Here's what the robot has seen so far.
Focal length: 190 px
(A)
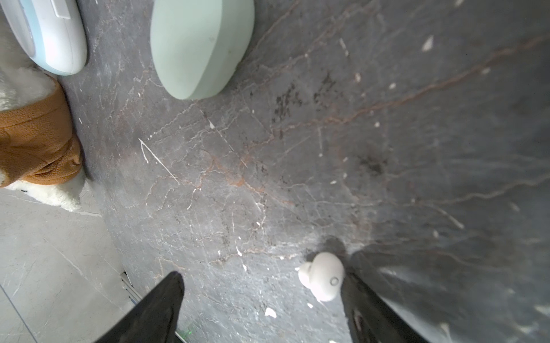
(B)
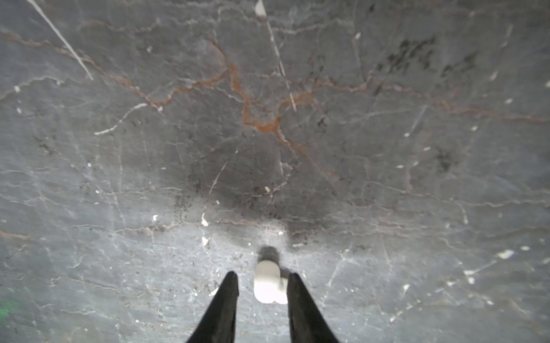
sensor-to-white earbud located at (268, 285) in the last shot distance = 10 cm
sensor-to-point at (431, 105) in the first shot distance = 6 cm
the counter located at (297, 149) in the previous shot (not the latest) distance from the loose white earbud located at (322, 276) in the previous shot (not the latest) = 6 cm
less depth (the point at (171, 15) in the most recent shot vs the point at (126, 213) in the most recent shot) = the point at (171, 15) in the most recent shot
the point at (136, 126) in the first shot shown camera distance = 19 cm
